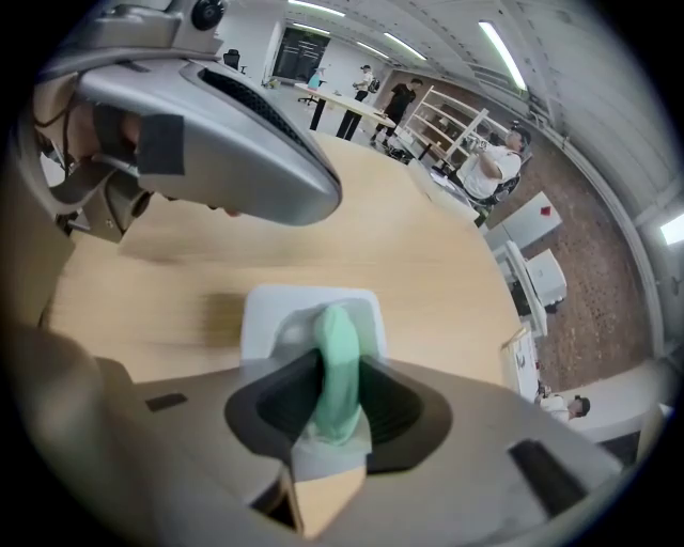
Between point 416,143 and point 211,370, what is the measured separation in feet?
19.02

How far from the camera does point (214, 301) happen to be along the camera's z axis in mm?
119

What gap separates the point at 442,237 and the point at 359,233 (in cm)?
22.7

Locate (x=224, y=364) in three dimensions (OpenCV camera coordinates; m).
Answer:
(-0.091, 0.074, 0.101)

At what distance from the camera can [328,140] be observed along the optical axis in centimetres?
34.0

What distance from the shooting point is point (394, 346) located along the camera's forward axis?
16.4 cm

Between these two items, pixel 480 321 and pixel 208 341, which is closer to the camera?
pixel 208 341

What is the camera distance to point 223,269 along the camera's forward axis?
133mm

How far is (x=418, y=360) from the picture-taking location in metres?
0.17

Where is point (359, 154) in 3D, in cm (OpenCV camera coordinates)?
(5.0, -29.9, 35.9)

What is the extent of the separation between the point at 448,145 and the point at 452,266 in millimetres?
4317

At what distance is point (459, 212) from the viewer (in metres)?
0.44

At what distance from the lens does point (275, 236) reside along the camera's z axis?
16.9 centimetres

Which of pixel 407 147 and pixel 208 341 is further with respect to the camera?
pixel 407 147

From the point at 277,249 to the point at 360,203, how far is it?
16.4cm

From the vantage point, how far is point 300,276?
0.525ft

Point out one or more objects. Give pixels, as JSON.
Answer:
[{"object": "white soap dish", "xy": [268, 318]}]

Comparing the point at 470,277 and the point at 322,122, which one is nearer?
the point at 470,277
